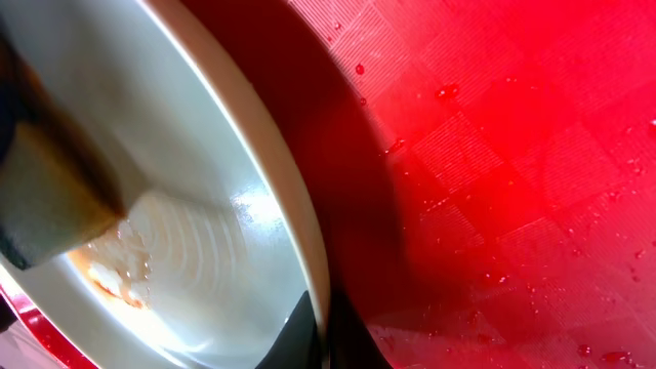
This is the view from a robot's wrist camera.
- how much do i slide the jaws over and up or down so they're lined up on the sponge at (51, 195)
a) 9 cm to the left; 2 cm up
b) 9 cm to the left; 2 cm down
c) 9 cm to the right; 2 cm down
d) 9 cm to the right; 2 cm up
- a
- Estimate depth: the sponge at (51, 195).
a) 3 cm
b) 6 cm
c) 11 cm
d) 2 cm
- c
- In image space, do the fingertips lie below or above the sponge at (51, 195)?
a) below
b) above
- a
